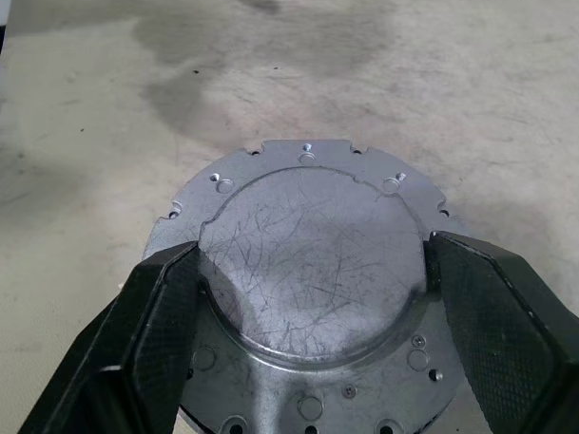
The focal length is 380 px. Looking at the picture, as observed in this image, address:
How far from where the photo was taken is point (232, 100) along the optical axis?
0.609 feet

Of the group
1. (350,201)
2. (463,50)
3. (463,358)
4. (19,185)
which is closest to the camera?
(463,358)

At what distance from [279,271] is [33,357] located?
9.2 centimetres

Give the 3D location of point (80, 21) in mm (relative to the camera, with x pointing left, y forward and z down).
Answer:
(126, 223, -119)

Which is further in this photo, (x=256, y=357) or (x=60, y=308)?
(x=60, y=308)

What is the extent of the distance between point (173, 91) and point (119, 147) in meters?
0.04

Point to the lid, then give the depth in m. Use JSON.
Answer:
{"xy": [312, 270], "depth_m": 0.095}

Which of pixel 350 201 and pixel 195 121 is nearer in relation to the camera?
pixel 350 201

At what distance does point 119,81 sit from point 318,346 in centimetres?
17.7

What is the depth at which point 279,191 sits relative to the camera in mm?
108

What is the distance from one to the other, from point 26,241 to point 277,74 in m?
0.14

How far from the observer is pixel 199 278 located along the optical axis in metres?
0.10

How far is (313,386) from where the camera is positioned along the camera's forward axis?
0.270 ft

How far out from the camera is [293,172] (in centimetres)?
11.2

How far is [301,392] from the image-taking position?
82mm

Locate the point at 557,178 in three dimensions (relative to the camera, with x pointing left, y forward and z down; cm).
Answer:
(-11.0, 15.4, -1.6)

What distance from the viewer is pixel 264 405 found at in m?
0.08

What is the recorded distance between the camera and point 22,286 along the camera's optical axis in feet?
0.44
